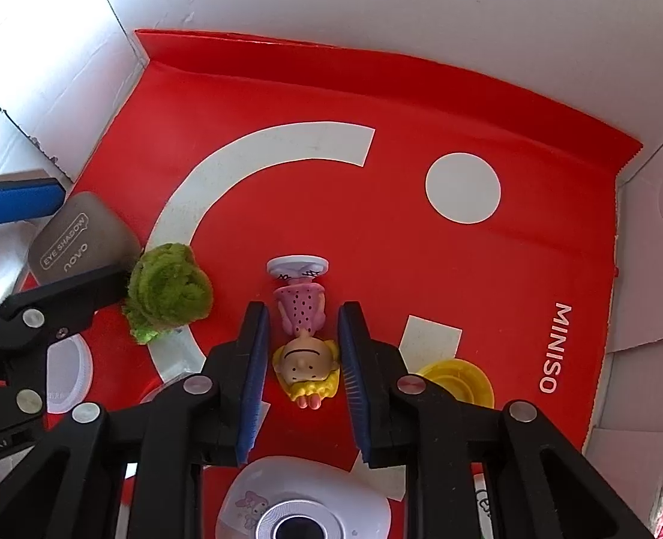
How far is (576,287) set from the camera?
0.13 m

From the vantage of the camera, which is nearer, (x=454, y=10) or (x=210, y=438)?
(x=210, y=438)

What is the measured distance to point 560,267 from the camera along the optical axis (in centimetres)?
12.9

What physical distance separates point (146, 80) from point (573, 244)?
230 mm

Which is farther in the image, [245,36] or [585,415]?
[245,36]

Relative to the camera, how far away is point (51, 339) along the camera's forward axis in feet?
0.31

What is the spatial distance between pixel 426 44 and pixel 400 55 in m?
0.01

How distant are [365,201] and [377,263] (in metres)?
0.03

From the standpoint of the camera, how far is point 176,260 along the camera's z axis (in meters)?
0.12

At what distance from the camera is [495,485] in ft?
0.21

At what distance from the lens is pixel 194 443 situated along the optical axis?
64 mm

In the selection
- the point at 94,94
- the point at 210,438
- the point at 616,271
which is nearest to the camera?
the point at 210,438

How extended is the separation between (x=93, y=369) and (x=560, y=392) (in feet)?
0.60

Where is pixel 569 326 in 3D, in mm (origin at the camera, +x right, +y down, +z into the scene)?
(93, 25, 123)

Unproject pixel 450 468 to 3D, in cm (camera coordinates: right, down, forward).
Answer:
(2.2, 3.6, 5.8)

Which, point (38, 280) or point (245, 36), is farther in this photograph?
point (245, 36)

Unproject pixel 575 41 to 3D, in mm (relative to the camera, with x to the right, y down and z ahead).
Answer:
(89, -75, 91)

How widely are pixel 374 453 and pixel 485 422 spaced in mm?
26

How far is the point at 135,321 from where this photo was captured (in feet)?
0.39

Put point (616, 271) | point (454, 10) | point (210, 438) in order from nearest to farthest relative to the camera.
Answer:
point (210, 438) < point (454, 10) < point (616, 271)

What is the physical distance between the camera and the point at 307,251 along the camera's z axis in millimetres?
140

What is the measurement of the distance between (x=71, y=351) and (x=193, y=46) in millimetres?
153

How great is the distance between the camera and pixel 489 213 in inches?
5.44
